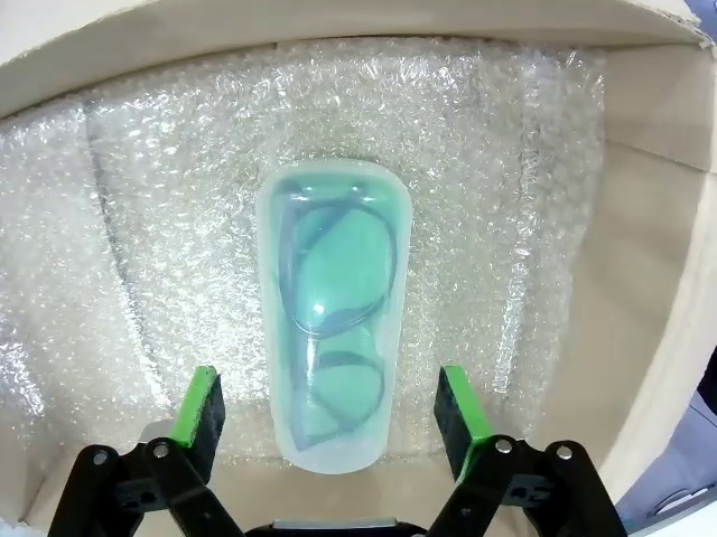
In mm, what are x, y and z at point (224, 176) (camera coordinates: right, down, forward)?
(-60, -45, 169)

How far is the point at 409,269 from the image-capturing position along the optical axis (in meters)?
0.188

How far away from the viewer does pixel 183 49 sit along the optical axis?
0.121 meters

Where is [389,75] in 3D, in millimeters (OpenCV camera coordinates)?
(13, -83, 153)

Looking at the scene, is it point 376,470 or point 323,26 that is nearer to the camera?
point 323,26

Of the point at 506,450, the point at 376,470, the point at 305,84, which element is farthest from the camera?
the point at 376,470

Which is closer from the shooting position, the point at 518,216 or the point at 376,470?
the point at 518,216

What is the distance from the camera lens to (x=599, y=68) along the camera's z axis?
11.9 centimetres

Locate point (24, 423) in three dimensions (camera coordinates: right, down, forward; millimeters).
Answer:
(-244, 107, 208)

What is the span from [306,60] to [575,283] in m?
0.147

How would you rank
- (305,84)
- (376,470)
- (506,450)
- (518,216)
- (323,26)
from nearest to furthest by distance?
(506,450), (323,26), (305,84), (518,216), (376,470)

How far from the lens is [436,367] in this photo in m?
0.217

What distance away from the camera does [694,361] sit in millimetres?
147

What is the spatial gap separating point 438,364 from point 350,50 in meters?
0.163

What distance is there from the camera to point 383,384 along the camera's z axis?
196 millimetres

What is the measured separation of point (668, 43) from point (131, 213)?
22.8cm

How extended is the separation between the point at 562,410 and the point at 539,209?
96 millimetres

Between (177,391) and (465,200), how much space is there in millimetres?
195

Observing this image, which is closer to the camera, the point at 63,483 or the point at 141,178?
the point at 141,178

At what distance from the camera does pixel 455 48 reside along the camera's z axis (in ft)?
0.481

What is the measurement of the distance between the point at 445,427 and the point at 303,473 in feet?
0.532

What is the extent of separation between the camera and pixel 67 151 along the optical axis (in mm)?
157

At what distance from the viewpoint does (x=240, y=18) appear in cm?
9.3
